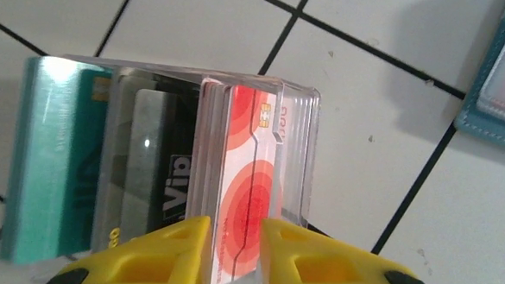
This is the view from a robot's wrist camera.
Based on the photo, which is farther from the gripper's fingertips: the teal card seen at column 47, row 160 or the red-and-white card seen at column 253, row 178?
=> teal card
To line up with the black card seen at column 158, row 160, should the gripper slide right or left?
=> left
